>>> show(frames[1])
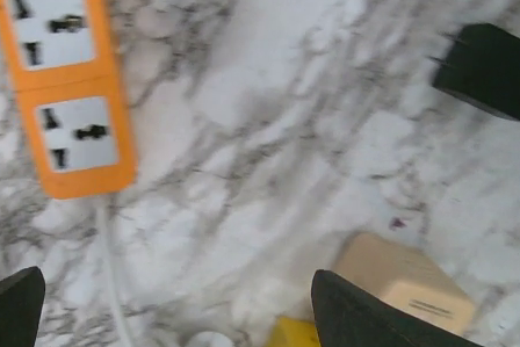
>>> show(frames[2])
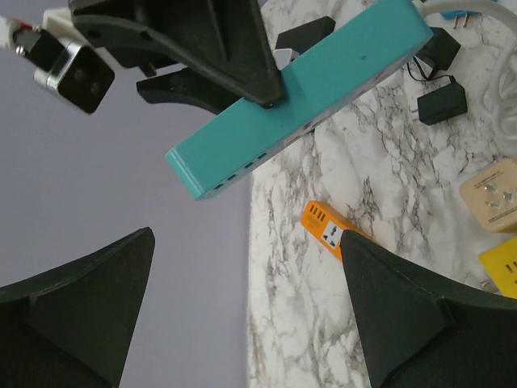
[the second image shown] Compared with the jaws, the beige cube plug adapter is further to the right in the image.
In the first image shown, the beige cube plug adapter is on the right.
